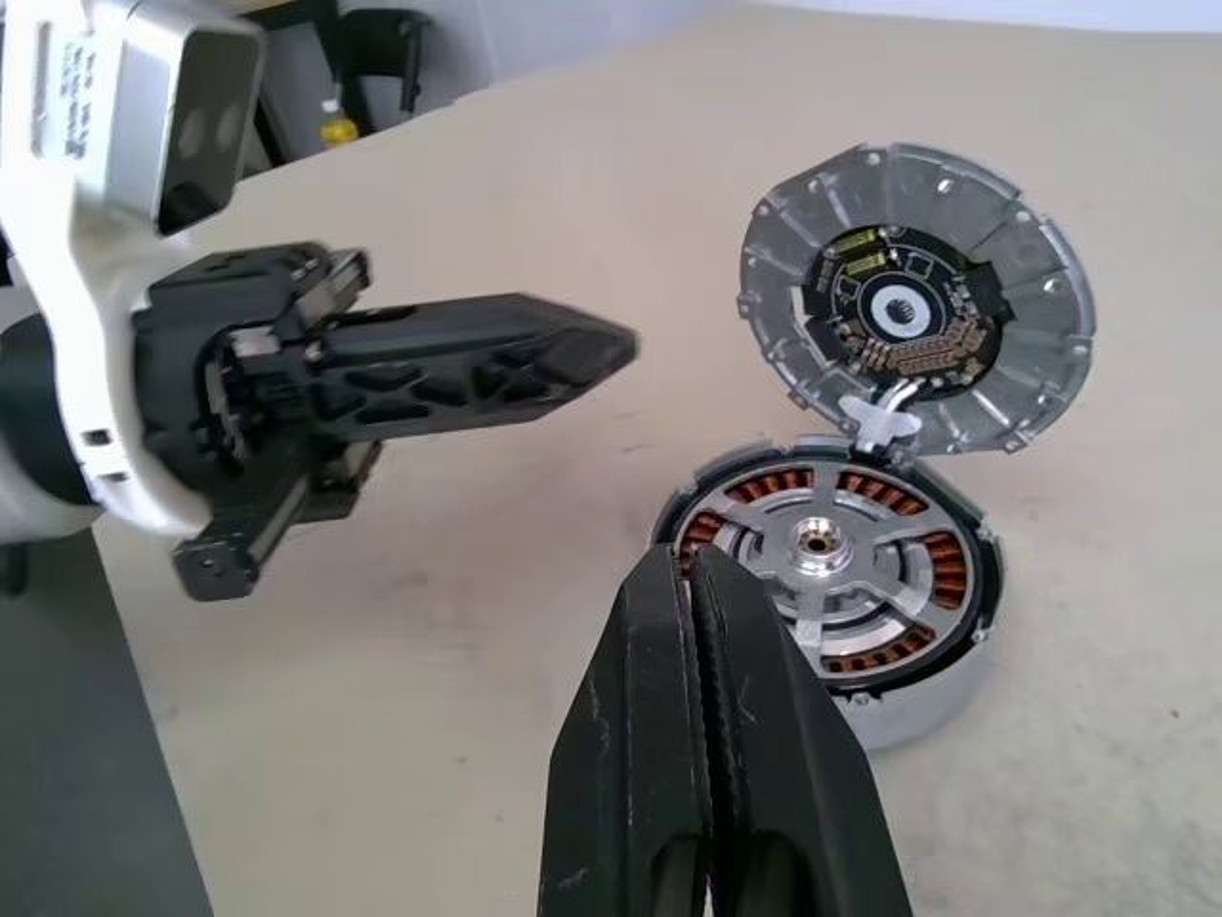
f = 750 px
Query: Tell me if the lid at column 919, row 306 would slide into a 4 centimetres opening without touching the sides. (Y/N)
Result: N
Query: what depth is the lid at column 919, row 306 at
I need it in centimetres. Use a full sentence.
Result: In camera coordinates, the lid at column 919, row 306 has a depth of 19.2 centimetres.
